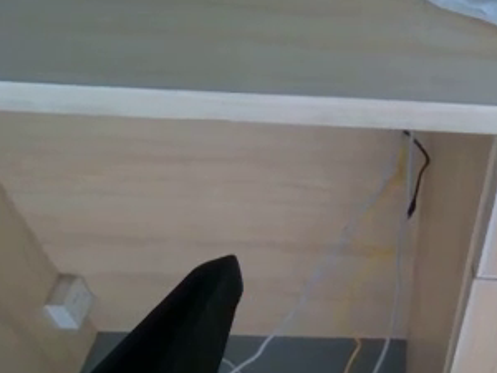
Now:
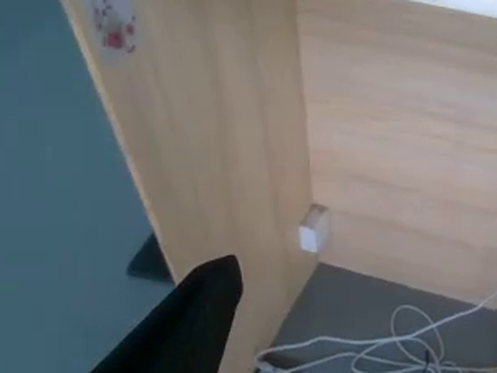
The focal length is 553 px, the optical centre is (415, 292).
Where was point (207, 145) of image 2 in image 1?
out of view
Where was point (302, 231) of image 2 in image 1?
[50, 310]
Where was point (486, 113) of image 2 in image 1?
[200, 145]
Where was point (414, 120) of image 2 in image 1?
[125, 165]
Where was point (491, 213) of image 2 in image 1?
[254, 244]
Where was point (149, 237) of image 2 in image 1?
out of view
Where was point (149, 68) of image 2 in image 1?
out of view
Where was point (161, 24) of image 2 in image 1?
out of view
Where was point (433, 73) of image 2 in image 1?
hidden
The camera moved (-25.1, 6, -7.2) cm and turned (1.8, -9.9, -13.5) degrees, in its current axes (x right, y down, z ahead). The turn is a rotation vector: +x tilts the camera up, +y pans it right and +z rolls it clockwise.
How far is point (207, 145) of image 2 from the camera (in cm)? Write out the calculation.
Match in image 1: out of view, so can't triangulate
Depth ≈ 80.3 cm
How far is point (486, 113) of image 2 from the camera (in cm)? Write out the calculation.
Match in image 1: (200, 145)
Lens distortion: small
With the camera's turn undone = (200, 145) rotated by (-1.8, 9.9, 13.5) degrees = (340, 137)
Disparity in x = 340 − 486 = -146 px
Pixels from centre = 340 − 415 = -75 px
Depth = (focal length × move right − pixels from centre × move ahead) ÷ disparity = (553 × (-25.1) − (-75) × (-7.2)) ÷ (-146) = (-13880.3 − 540) ÷ (-146) = -14420.3 ÷ (-146) = 98.8 cm
